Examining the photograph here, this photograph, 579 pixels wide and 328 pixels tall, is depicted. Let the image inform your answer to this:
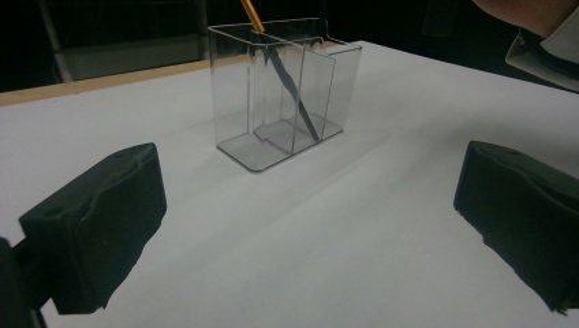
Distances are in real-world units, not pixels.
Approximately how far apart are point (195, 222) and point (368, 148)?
179 mm

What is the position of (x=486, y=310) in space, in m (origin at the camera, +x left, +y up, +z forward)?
(-0.106, -0.079, 0.156)

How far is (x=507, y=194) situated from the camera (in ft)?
0.214

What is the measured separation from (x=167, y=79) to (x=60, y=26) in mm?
1442

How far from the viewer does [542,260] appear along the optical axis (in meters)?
0.060

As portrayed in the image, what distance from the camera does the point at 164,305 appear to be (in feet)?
0.476

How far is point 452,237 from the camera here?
0.655 ft

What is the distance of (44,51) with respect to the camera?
1.389 metres

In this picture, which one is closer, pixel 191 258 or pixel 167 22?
pixel 191 258

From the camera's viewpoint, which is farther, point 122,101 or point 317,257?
point 122,101

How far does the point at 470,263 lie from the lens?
0.598ft

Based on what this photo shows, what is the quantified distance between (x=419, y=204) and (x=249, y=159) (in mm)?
140

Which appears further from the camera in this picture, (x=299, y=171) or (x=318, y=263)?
(x=299, y=171)

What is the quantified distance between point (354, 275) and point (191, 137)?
0.636 feet

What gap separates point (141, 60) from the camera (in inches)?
68.45

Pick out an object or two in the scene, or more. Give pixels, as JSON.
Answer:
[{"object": "clear plastic holder", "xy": [284, 88]}]

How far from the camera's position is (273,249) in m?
0.179

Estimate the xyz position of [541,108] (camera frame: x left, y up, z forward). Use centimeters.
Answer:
(-37.3, 8.0, 43.1)
